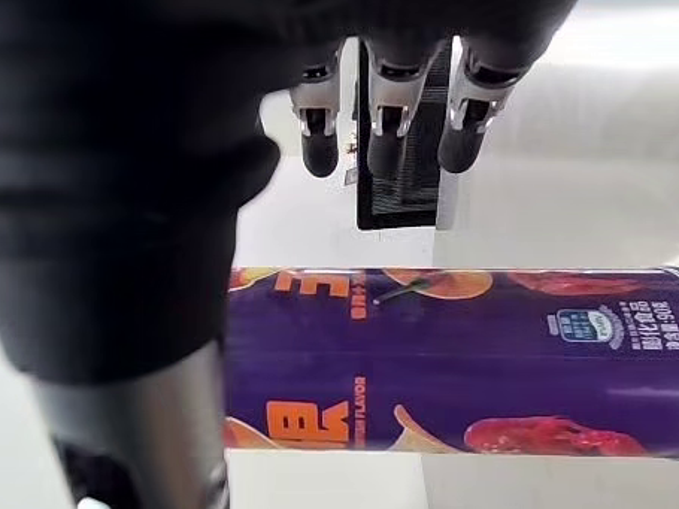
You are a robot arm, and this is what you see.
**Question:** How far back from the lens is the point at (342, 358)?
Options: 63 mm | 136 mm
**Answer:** 136 mm

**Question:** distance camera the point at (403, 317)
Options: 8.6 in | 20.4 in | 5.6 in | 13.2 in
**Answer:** 5.6 in

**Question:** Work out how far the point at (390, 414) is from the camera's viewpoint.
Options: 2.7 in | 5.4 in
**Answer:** 5.4 in

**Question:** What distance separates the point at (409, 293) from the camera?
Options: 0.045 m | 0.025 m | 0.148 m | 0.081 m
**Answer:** 0.148 m

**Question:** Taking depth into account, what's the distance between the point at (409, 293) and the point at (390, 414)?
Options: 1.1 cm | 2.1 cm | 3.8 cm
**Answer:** 3.8 cm

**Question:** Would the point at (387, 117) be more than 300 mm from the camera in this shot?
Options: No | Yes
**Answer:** No

